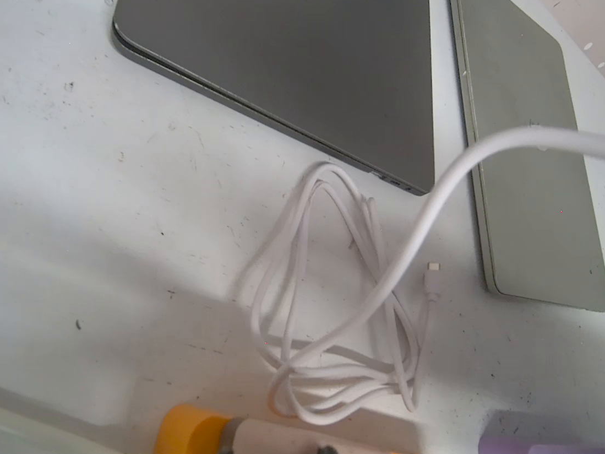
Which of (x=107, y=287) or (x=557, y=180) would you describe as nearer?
(x=107, y=287)

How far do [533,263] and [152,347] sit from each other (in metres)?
0.307

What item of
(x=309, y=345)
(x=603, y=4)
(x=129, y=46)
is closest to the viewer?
(x=129, y=46)

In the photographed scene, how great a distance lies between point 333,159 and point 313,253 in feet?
0.193

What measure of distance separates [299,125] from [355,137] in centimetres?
4.2

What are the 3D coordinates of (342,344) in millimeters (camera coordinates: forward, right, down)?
(199, 21, 60)

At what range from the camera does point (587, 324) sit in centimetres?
38.5

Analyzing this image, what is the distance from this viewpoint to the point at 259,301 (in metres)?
0.175

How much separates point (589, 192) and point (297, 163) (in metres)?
0.381

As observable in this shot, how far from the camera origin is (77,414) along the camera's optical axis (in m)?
0.121

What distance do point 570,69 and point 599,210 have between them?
0.180 metres

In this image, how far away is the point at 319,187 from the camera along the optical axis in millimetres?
217

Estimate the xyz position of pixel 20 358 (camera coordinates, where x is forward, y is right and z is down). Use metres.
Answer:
(0.116, -0.097, 0.042)

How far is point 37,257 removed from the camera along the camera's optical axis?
126 mm

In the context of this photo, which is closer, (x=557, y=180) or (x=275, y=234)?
(x=275, y=234)

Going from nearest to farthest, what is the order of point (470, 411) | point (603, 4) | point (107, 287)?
1. point (107, 287)
2. point (470, 411)
3. point (603, 4)

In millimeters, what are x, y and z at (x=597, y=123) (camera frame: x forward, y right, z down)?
(550, 394, -128)

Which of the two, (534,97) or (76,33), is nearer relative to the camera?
(76,33)

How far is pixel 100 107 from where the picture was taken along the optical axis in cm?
15.3

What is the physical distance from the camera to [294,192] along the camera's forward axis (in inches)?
8.06

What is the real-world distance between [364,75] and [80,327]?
0.692ft

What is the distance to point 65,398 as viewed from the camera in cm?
12.0

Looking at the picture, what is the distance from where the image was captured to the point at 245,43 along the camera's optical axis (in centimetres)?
19.5
